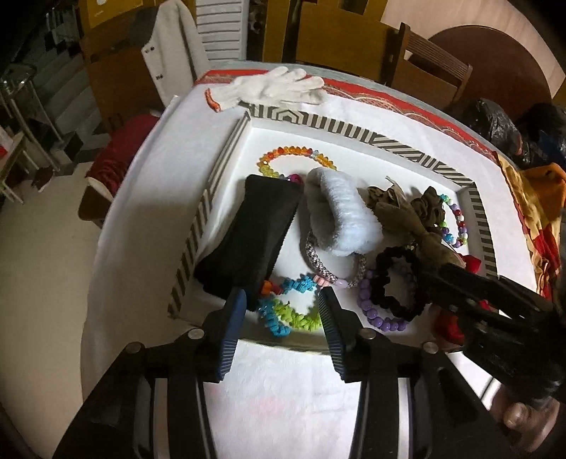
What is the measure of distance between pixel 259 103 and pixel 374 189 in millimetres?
188

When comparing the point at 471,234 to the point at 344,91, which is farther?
the point at 344,91

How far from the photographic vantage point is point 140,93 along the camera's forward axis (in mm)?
555

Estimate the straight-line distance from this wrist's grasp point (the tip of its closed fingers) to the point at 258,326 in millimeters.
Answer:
46

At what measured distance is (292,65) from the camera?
34.0cm

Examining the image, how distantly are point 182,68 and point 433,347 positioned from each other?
0.87 meters

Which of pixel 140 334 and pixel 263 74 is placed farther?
pixel 263 74

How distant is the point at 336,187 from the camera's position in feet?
0.53

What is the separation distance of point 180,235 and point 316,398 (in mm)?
183

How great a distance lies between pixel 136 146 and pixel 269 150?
2.286 ft

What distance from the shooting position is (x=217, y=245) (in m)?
0.18

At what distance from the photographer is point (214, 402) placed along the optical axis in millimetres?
130

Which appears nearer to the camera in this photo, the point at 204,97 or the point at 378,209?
the point at 378,209

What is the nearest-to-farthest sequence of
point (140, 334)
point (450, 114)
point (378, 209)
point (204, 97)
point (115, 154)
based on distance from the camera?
point (140, 334), point (378, 209), point (204, 97), point (115, 154), point (450, 114)

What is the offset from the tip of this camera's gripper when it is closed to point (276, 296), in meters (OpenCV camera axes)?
(-0.006, 0.013, 0.038)

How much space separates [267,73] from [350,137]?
21.2 cm

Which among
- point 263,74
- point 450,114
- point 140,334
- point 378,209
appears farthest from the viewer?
point 450,114

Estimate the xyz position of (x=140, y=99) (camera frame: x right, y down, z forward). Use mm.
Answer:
(-559, -536, 580)

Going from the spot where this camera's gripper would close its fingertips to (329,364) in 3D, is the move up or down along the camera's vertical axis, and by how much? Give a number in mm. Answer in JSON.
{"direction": "down", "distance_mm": 70}

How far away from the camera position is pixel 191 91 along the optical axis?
0.896 ft

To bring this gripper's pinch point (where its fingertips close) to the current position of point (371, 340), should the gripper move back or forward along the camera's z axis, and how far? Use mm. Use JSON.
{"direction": "back", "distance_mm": 58}

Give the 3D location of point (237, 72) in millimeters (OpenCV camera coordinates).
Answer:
(-84, -299, 306)

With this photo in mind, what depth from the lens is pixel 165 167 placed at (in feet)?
0.69

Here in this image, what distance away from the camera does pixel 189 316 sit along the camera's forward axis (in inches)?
5.80

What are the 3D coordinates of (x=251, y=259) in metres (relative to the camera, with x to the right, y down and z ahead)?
(-0.023, 0.016, 0.151)

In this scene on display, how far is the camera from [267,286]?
14.9cm

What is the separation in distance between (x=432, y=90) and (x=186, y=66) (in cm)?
93.9
